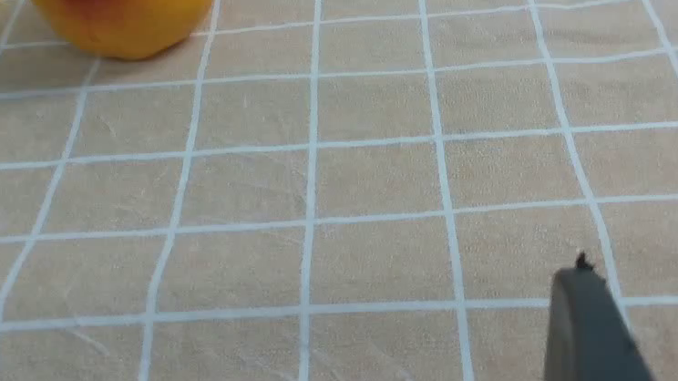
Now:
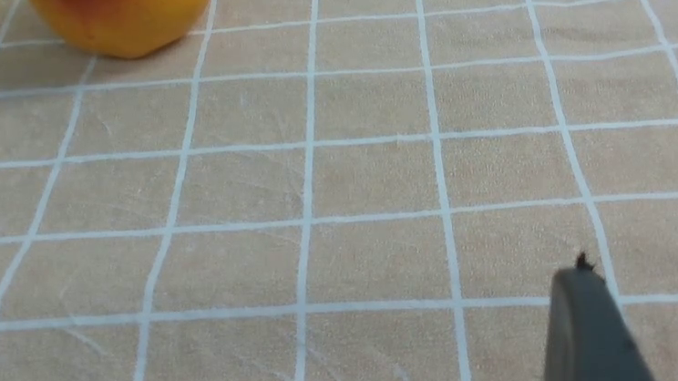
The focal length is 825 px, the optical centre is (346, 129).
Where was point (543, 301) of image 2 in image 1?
[545, 302]
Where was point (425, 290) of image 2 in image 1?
[428, 291]
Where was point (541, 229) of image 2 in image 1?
[544, 230]
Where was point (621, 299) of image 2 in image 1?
[624, 300]
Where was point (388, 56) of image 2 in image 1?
[391, 58]
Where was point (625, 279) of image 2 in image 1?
[628, 280]
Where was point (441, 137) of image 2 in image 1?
[444, 139]
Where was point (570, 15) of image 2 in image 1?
[572, 17]
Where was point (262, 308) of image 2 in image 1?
[266, 309]
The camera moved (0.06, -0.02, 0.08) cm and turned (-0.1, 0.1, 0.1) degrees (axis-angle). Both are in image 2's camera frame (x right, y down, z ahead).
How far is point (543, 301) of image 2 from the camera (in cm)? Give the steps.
Match in image 1: (545, 302)
Lens distortion: small
With the camera's turn undone = (545, 302) rotated by (0.1, -0.1, -0.1) degrees = (544, 300)
Shift in x = 544 − 543 = 1 px, too small to triangulate
Depth ≈ 26.5 cm
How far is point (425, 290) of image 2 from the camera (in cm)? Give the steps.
Match in image 1: (428, 291)
Lens distortion: small
With the camera's turn undone = (428, 291) rotated by (0.1, -0.1, -0.1) degrees = (427, 289)
Shift in x = 427 − 425 = 2 px, too small to triangulate
Depth ≈ 27.3 cm
